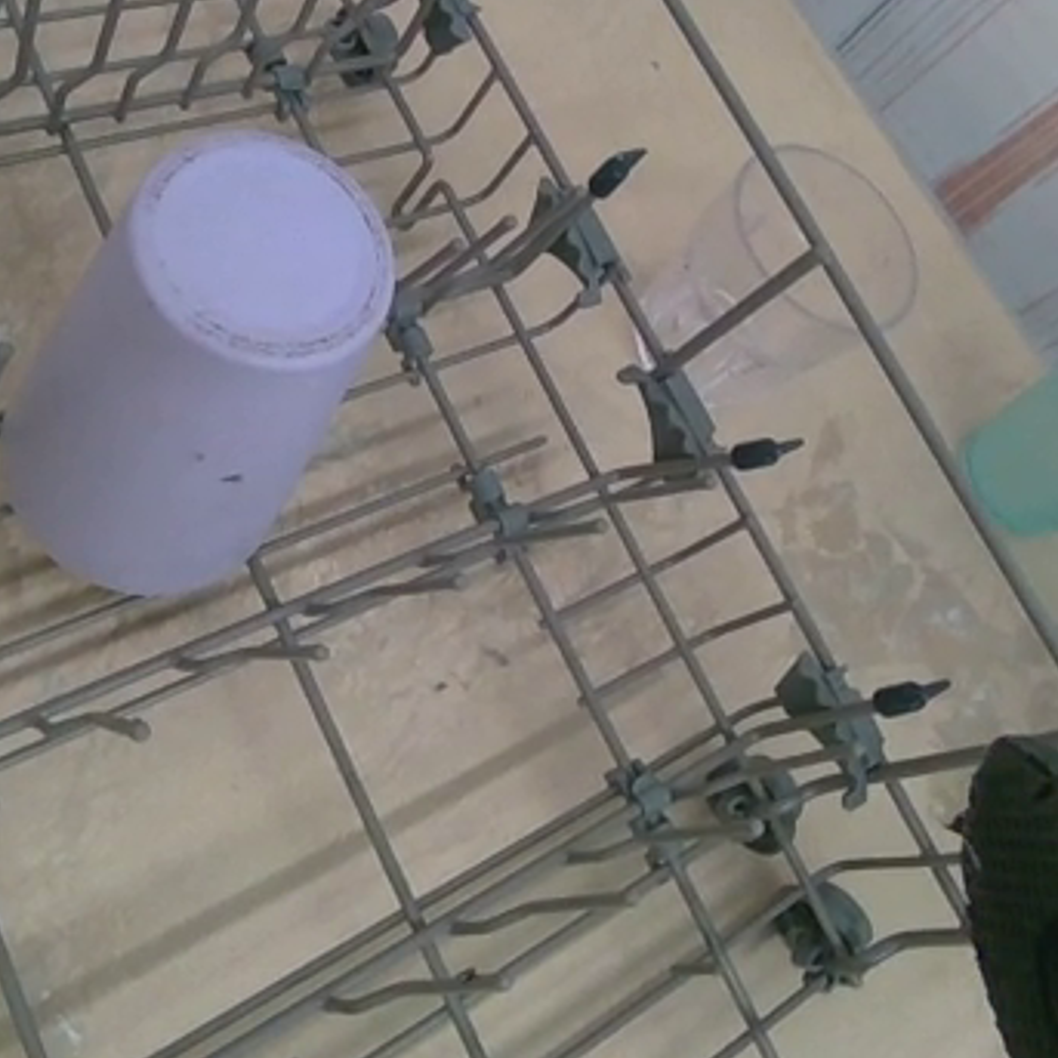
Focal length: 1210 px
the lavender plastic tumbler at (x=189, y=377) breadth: 7 centimeters
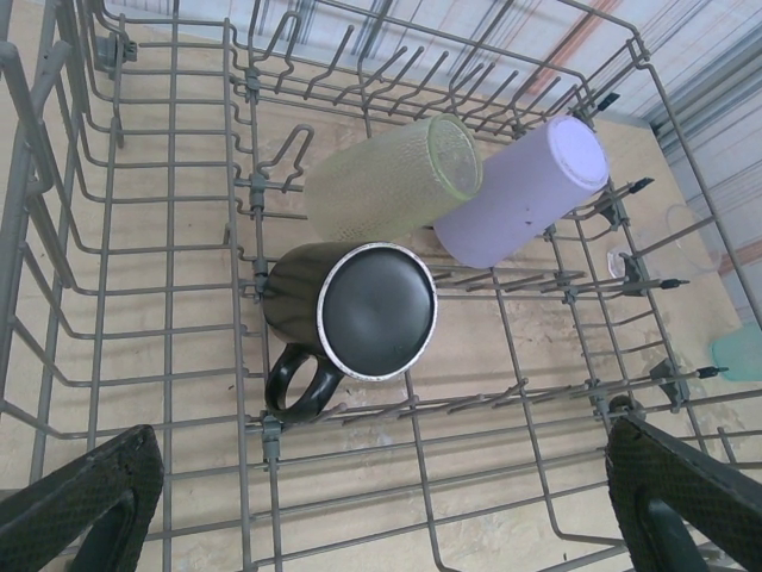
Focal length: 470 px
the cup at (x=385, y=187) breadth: 7 centimeters
